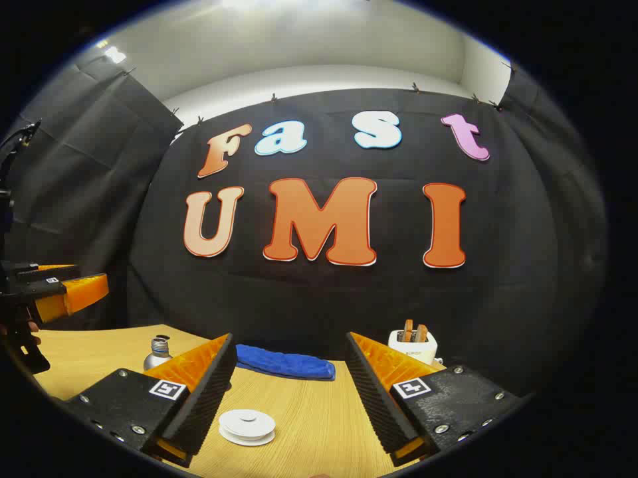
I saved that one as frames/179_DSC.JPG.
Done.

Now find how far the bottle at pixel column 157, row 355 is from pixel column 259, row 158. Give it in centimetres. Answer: 86.7cm
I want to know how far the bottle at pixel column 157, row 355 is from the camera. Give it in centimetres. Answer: 20.0cm
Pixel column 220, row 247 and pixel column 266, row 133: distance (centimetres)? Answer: 66.2cm
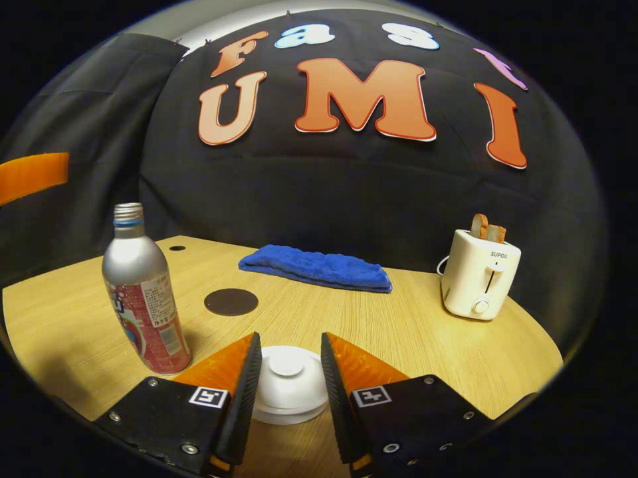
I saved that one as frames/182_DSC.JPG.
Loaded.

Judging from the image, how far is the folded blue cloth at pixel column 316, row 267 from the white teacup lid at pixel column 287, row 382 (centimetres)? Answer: 37.2cm
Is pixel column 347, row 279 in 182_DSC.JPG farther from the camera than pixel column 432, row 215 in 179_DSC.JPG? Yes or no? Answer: No
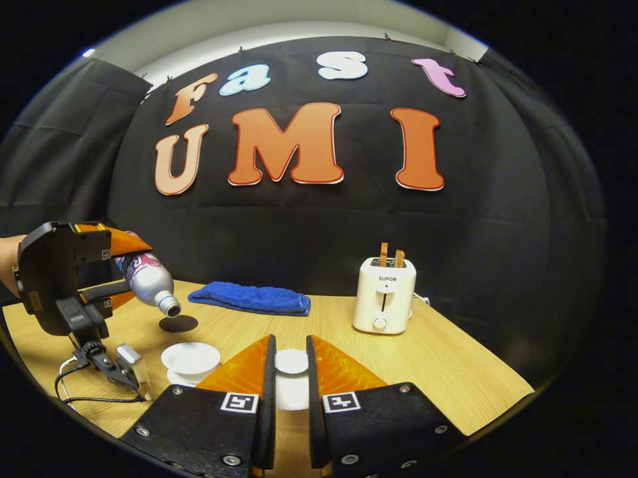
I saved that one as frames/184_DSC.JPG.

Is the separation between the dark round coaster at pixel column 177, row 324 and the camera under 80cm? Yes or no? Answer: Yes
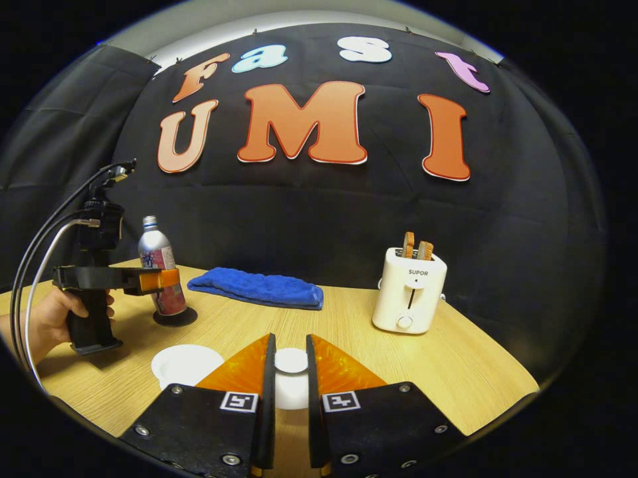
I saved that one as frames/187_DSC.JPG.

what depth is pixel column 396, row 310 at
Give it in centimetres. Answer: 34.6cm
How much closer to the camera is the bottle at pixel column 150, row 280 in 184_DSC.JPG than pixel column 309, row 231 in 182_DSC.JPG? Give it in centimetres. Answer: 39.4cm
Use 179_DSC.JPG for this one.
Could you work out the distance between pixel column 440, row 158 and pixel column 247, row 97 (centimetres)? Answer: 148.6cm
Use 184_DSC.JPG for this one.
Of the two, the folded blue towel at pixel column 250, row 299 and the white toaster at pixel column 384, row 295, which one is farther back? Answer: The folded blue towel
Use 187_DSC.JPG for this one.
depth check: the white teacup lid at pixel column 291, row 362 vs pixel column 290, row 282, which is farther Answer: Pixel column 290, row 282
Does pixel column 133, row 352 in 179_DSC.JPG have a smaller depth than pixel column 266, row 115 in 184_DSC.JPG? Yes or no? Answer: Yes
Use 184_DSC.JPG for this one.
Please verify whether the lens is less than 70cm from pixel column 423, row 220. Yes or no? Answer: Yes
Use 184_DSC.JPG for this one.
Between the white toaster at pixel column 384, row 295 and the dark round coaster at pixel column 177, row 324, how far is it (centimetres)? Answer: 46.2cm
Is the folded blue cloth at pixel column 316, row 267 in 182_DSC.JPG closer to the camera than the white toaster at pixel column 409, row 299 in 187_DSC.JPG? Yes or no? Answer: No
